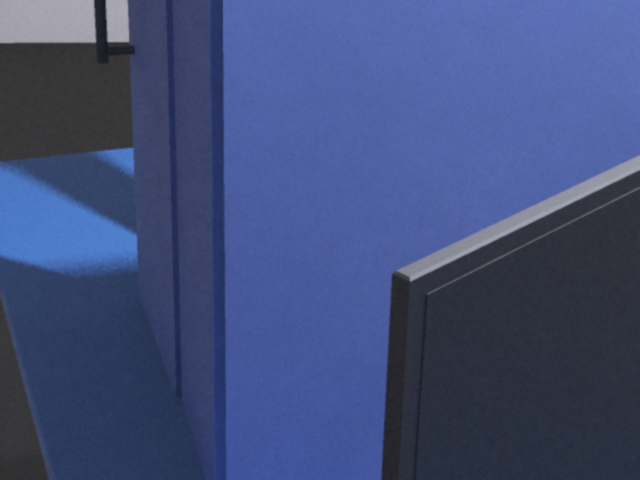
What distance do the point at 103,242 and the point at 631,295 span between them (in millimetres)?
1079

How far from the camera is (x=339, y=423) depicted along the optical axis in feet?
3.81

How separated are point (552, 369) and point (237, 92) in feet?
1.64

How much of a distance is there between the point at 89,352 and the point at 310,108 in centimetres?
46.8

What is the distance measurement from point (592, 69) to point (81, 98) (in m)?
3.33

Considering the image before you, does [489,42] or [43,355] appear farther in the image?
[43,355]

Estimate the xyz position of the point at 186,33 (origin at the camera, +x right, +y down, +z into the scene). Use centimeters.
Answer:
(-10.2, -15.8, 108.9)

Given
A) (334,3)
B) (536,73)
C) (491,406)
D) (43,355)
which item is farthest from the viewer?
(43,355)

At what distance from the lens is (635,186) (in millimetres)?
559

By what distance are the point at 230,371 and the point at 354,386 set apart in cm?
10.5

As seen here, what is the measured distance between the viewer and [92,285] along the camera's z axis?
150.9 cm

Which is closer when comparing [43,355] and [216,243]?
[216,243]

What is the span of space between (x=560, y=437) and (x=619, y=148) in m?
0.56

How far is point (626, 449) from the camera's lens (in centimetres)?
63.3

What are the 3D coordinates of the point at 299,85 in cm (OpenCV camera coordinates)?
(-1.5, -11.1, 101.8)

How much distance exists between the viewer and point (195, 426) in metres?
1.24

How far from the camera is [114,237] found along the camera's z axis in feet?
5.29

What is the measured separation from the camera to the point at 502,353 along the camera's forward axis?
0.53 meters

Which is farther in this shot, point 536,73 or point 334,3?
point 536,73

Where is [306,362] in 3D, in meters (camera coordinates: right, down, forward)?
(-0.011, 0.097, 1.125)

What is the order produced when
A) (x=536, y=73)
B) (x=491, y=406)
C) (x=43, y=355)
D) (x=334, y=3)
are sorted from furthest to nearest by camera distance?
(x=43, y=355) > (x=536, y=73) > (x=334, y=3) > (x=491, y=406)

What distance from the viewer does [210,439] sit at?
3.810 ft

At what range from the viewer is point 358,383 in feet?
3.76
